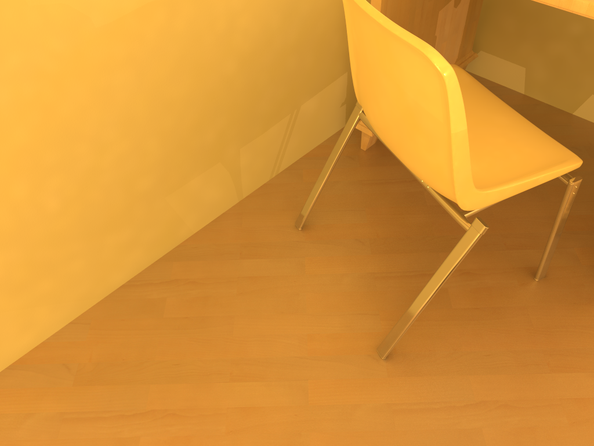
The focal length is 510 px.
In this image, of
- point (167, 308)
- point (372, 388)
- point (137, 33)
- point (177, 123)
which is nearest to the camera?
point (137, 33)

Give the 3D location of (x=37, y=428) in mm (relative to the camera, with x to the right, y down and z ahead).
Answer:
(-626, 494, 1240)

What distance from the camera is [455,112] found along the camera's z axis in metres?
0.90

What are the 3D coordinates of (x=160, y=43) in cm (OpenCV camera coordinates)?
(-32, -41, 119)

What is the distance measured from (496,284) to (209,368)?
826mm

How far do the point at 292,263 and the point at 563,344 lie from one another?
2.48 ft

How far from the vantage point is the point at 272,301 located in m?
1.45

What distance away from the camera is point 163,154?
137cm

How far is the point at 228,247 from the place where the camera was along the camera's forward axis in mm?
1588

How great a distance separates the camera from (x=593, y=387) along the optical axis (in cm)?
125

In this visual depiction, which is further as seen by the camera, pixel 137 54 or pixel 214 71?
pixel 214 71

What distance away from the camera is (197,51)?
128 centimetres

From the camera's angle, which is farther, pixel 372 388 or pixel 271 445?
pixel 372 388

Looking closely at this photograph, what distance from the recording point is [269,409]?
1245 mm

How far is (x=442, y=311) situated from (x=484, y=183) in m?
0.42

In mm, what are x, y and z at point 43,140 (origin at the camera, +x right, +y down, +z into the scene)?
(-544, -176, 1102)

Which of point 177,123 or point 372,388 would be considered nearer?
point 372,388

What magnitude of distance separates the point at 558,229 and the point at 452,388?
47 cm

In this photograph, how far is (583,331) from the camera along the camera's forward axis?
1.35m

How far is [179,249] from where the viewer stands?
159 centimetres

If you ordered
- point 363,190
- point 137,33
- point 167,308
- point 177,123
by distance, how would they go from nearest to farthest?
point 137,33
point 177,123
point 167,308
point 363,190

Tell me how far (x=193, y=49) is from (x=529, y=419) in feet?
3.92

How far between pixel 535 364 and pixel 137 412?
3.26 ft
